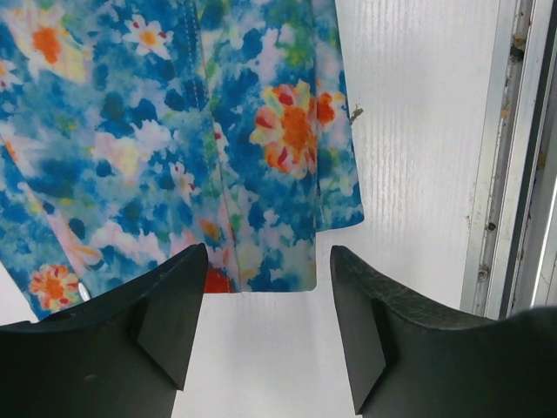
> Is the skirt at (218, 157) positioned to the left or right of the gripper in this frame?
Left
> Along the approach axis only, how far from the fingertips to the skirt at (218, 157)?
Around 3.9 cm
